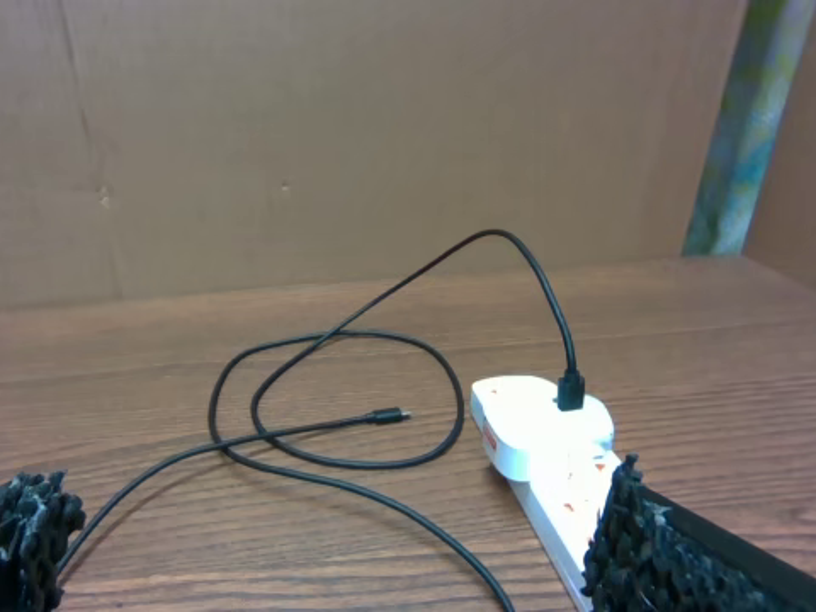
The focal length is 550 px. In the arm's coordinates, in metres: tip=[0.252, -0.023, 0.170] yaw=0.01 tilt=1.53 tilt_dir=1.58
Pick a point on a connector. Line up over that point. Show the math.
Connector: pixel (572, 383)
Going straight down, the gripper lands: below the image
Gap right in the image ≈ 0.127 m
Gap up in the image ≈ 0.186 m
Image right, in the arm's axes = (cos(yaw), sin(yaw)) = (cos(0.01), sin(0.01)) = (1.000, 0.010)
Image up, in the arm's axes = (-sin(yaw), cos(yaw)) = (-0.010, 1.000)
Move = gap right × image right + gap up × image up = 0.127 × (1.000, 0.010) + 0.186 × (-0.010, 1.000) = (0.125, 0.187) m
Target = tip + move = (0.252, -0.023) + (0.125, 0.187) = (0.377, 0.164) m
Length of the move = √(0.125² + 0.187²) = 0.225 m
Lined up already (within 0.02 m)? 0.225 ≥ 0.02, so no
